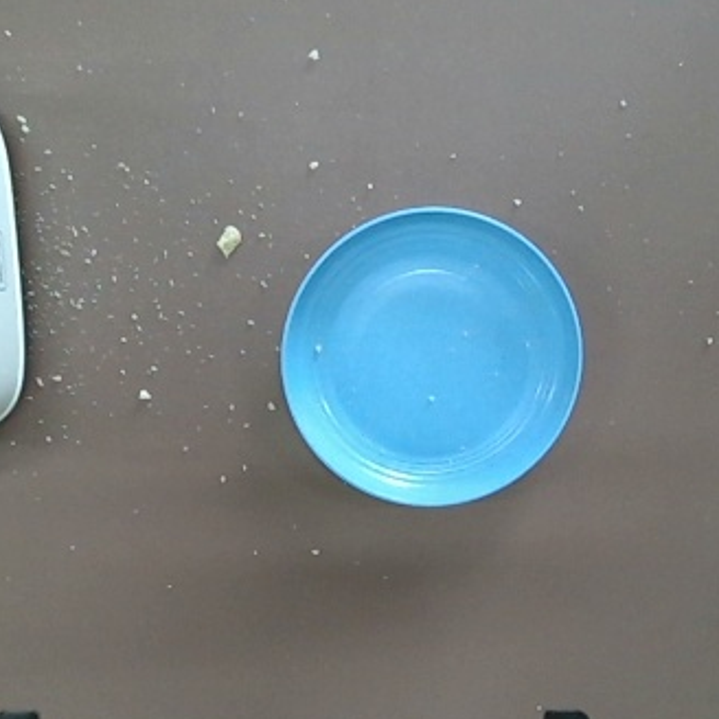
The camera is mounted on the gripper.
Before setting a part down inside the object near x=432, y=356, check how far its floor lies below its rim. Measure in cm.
1.7
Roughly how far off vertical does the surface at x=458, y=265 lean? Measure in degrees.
78
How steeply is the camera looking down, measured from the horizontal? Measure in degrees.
83
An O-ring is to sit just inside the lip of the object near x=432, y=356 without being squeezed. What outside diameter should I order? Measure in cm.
18.5
